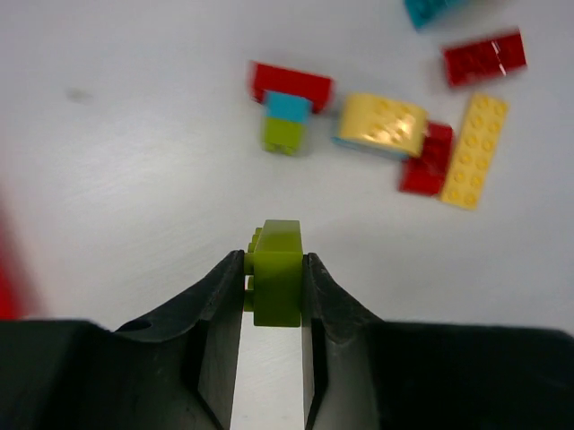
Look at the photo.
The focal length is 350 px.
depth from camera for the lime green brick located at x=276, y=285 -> Around 14.2 cm
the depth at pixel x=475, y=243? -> Around 30.6 cm
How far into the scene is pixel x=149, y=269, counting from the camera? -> Around 29.9 cm
